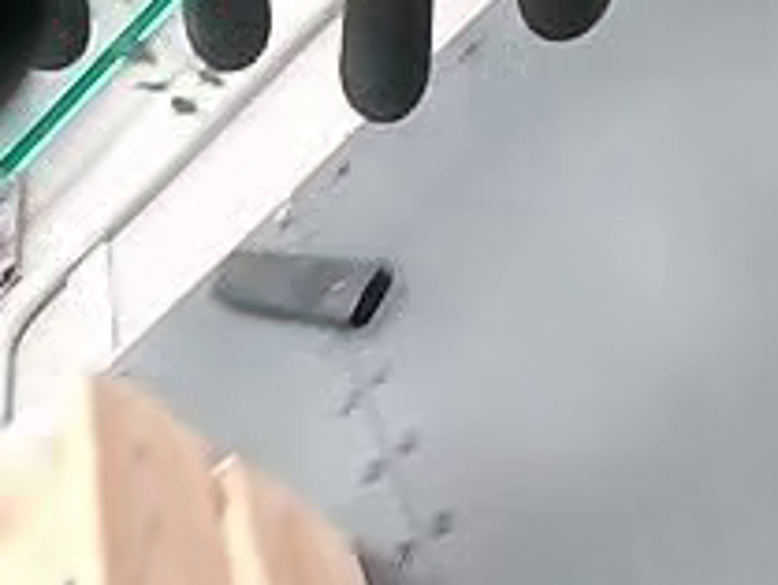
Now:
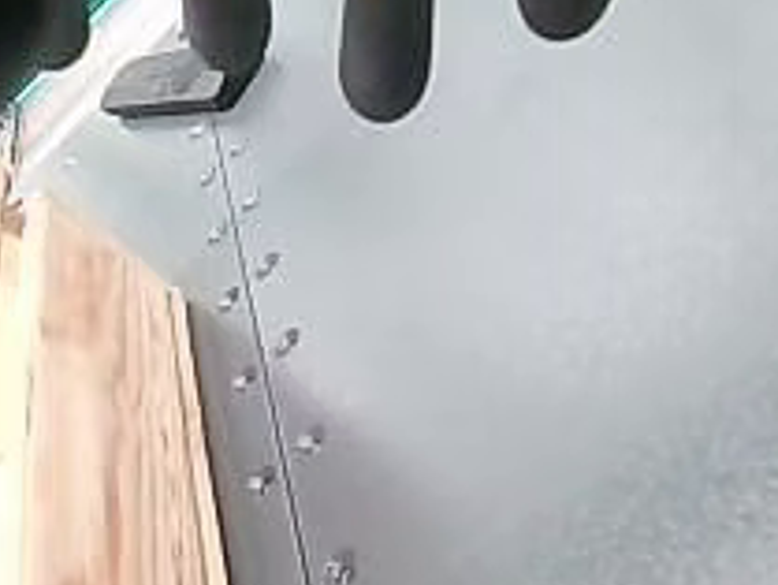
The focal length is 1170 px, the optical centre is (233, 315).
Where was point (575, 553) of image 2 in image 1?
out of view
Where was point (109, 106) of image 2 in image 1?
[228, 298]
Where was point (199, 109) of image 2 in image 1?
[331, 323]
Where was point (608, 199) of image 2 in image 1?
out of view
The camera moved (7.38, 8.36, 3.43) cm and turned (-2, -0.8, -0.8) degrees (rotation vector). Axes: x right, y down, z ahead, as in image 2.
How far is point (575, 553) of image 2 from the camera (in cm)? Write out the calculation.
Match in image 1: out of view, so can't triangulate
Estimated depth ≈ 23.4 cm
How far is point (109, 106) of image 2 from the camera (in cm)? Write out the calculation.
Match in image 1: (228, 298)
Lens distortion: small
Corrected for the turn = (228, 298) rotated by (2, 0.8, 0.8) degrees = (245, 257)
Parallax in y = 257 - 106 = 151 px
Pixels from centre = 257 - 315 = -58 px
Depth = (focal length · move down - pixels from centre · move ahead) / parallax = (1170 · 8.36 - (-58) · 3.43) / 151 = (9781.2 - (-198.94)) / 151 = 9980.14 / 151 = 66.1 cm
